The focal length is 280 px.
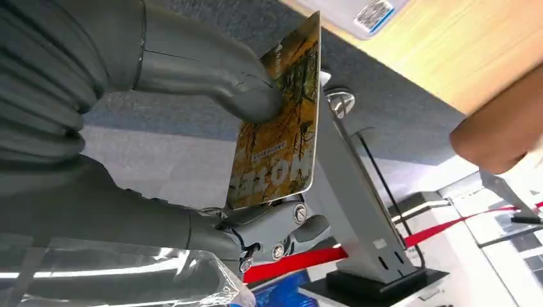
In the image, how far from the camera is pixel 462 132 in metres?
0.52

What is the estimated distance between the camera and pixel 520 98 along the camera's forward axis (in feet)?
1.45

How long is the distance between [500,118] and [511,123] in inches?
0.69

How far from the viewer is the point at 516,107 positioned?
0.45 metres

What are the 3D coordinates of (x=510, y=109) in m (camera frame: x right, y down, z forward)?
(0.393, -0.076, 0.451)

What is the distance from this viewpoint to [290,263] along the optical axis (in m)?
0.87

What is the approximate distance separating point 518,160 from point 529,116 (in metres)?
0.08

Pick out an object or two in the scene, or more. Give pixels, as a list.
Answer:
- sensor [358,9]
- yellow-orange patterned card [282,122]

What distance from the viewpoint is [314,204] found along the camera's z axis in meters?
1.14

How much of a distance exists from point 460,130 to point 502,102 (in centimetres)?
8.0

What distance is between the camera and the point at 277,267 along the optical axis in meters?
0.84

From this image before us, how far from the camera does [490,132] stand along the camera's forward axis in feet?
1.55

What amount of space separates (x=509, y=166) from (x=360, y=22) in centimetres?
46.2

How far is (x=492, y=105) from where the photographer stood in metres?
0.47

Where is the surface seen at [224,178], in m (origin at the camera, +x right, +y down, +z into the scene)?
(-0.368, 0.178, 2.144)
